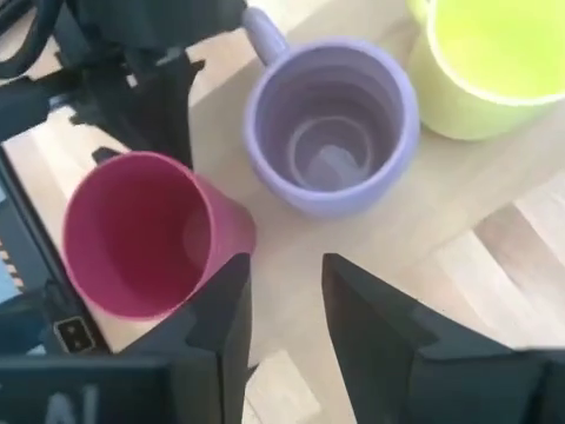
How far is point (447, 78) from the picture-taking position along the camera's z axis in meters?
0.222

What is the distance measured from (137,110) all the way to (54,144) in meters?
0.353

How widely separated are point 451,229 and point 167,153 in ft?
0.670

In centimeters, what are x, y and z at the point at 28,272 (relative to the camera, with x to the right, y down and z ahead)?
(-33.7, 8.1, 48.0)

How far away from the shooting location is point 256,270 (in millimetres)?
299

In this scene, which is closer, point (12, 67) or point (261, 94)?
point (12, 67)

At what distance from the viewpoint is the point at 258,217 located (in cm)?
30.1

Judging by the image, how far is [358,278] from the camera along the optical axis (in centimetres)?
8.8

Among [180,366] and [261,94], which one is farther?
[261,94]

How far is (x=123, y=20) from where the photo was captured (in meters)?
0.185

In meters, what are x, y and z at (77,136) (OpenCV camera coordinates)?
(-0.275, -0.102, 0.491)

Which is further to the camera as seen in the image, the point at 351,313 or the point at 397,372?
the point at 351,313

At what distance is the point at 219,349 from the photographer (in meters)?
0.061

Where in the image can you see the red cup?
(139,237)

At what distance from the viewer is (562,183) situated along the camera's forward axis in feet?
1.329

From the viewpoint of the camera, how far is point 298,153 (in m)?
0.297

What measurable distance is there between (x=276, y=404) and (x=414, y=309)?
41.3 cm

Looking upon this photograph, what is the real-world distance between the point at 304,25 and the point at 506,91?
0.513 feet
